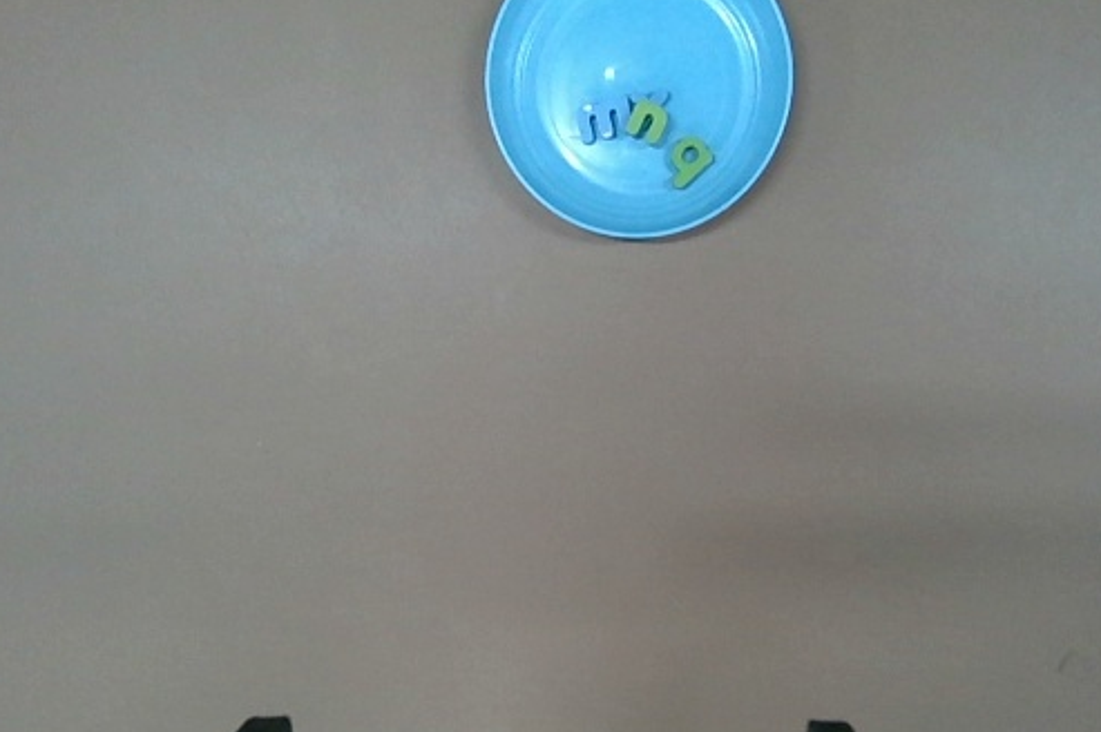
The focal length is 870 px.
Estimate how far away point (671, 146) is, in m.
0.58
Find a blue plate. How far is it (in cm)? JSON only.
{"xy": [644, 18], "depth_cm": 56.8}
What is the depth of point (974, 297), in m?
0.60
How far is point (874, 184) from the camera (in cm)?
58.9
